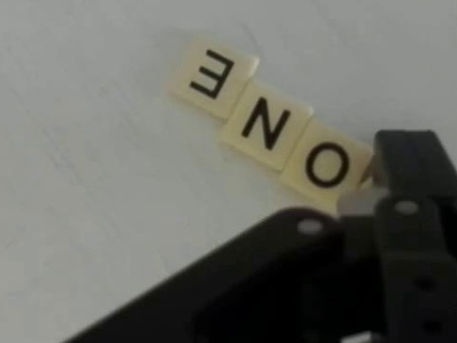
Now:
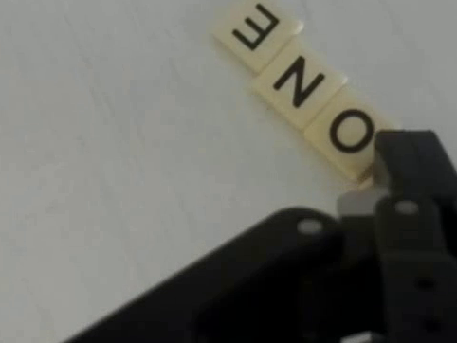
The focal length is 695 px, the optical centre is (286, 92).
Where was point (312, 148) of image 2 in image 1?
[290, 188]
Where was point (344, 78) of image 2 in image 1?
[310, 109]
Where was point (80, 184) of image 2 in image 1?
[62, 256]
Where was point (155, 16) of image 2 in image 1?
[106, 74]
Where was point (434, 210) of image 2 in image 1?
on the gripper
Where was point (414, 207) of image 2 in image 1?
on the gripper
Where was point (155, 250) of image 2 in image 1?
hidden
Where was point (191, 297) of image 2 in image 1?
on the gripper
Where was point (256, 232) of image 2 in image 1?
on the gripper
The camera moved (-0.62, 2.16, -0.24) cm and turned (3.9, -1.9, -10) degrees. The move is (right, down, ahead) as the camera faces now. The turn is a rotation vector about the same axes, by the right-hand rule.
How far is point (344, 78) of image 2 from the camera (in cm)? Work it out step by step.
Same point in image 1: (310, 109)
Lens distortion: small
Without the rotation = (310, 109) rotated by (-3.9, 1.9, 10) degrees = (326, 162)
Disparity in y = 162 − 78 = 84 px
Pixels from centre = 162 − 92 = 70 px
Depth = (focal length × move down − pixels from centre × move ahead) / disparity = (695 × 2.16 − 70 × (-0.24)) / 84 = (1501.2 − (-16.8)) / 84 = 1518 / 84 = 18.1 cm
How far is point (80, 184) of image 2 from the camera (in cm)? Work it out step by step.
Same point in image 1: (62, 256)
Lens distortion: small
Without the rotation = (62, 256) rotated by (-3.9, 1.9, 10) degrees = (54, 265)
Disparity in y = 265 − 184 = 81 px
Pixels from centre = 265 − 92 = 173 px
Depth = (focal length × move down − pixels from centre × move ahead) / disparity = (695 × 2.16 − 173 × (-0.24)) / 81 = (1501.2 − (-41.52)) / 81 = 1542.72 / 81 = 19.0 cm
